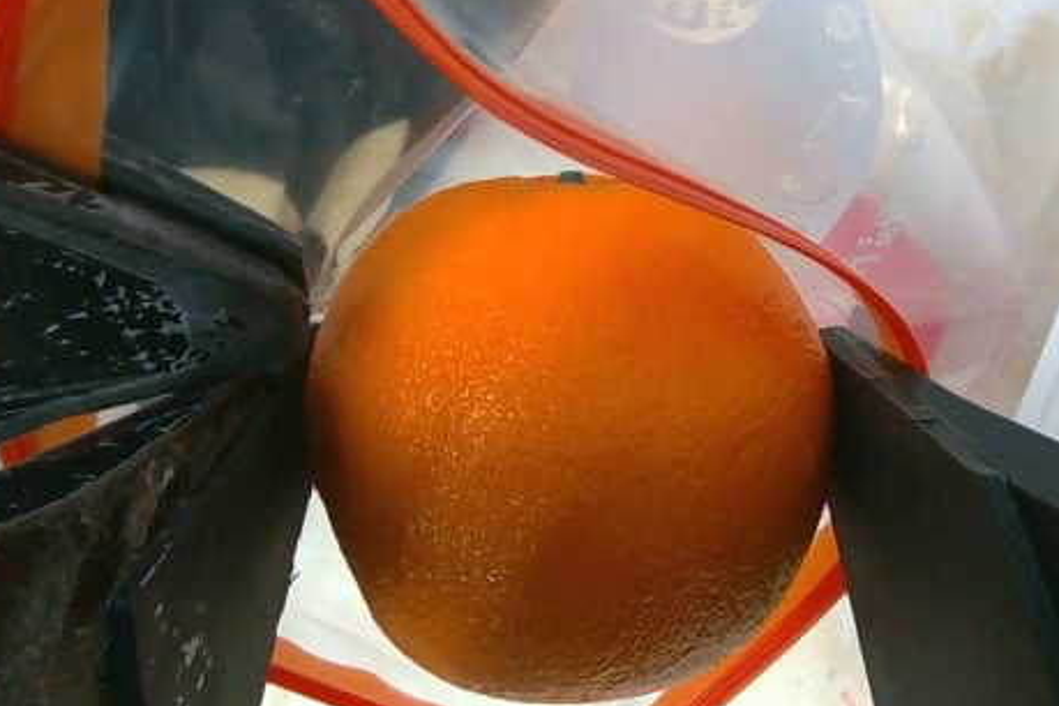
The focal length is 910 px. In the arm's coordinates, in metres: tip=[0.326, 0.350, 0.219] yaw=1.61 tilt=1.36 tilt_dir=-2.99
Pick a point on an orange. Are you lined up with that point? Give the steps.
Orange: at (568, 407)
Going straight down, the gripper lands at: (574, 342)
Gap right in the image ≈ 0.019 m
Gap up in the image ≈ -0.022 m
Image right, in the arm's axes = (cos(yaw), sin(yaw)) = (cos(1.61), sin(1.61)) = (-0.039, 0.999)
Image up, in the arm's axes = (-sin(yaw), cos(yaw)) = (-0.999, -0.039)
Move = gap right · image right + gap up · image up = 0.019 · (-0.039, 0.999) + (-0.022) · (-0.999, -0.039) = (0.021, 0.020) m
New position = tip + move = (0.326, 0.350) + (0.021, 0.020) = (0.347, 0.370) m
Length of the move = √(0.021² + 0.020²) = 0.029 m
Lined up (within 0.02 m)? 0.029 ≥ 0.02, so no
